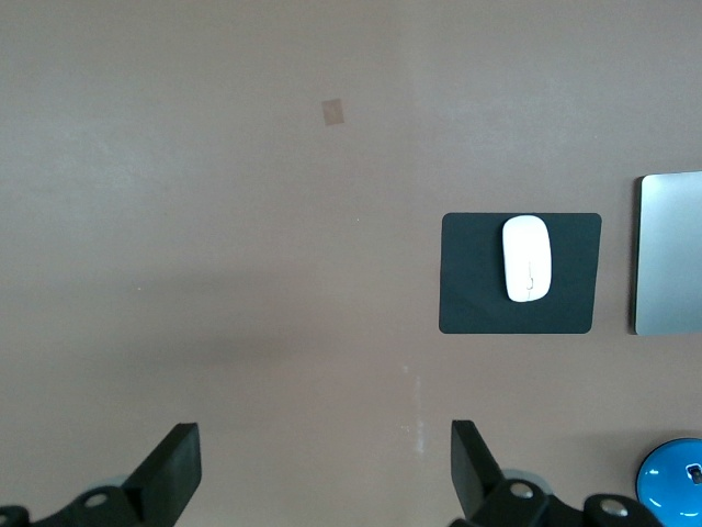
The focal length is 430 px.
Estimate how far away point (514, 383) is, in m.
0.585
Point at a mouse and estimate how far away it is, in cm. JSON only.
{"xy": [524, 233], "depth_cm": 53.6}
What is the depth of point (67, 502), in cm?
62.5
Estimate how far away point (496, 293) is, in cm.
56.4
